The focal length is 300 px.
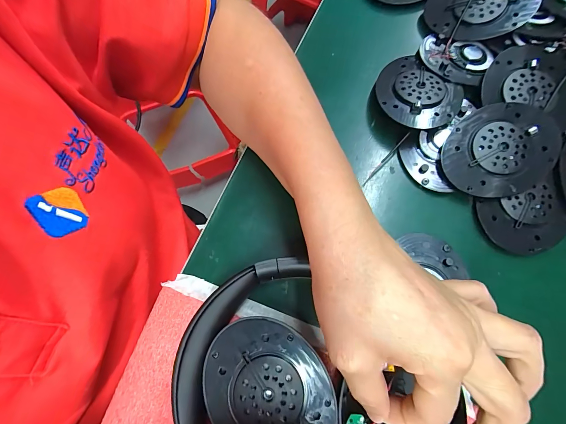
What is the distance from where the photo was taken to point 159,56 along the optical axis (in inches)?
7.60

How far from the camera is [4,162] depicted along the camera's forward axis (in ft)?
0.463

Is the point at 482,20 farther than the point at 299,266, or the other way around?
the point at 482,20

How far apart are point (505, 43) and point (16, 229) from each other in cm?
37.3

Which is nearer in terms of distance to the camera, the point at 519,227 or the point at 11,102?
the point at 11,102

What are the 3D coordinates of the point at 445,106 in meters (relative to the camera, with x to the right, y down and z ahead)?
(0.131, -0.085, 0.240)

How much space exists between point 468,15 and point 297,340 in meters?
0.306

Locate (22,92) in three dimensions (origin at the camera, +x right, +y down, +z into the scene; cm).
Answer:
(-12.7, -5.8, 14.6)

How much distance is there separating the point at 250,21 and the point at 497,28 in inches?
8.43

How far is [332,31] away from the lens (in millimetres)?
290

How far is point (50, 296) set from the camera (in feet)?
0.554

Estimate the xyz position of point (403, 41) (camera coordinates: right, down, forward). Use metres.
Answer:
(0.111, -0.157, 0.274)

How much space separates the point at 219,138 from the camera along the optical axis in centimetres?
112.5

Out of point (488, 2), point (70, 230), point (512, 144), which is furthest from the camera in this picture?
point (488, 2)

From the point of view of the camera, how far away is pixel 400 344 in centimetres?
13.4

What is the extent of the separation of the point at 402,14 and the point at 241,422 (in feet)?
1.182

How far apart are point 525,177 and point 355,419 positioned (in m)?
0.210

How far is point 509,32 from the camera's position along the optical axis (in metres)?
0.256

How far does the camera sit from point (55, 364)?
18.4 centimetres

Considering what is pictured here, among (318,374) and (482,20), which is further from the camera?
(482,20)

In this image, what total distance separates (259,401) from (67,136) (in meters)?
0.187

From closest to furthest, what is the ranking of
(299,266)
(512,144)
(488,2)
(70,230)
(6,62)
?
(6,62), (70,230), (299,266), (512,144), (488,2)

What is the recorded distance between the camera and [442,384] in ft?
0.430
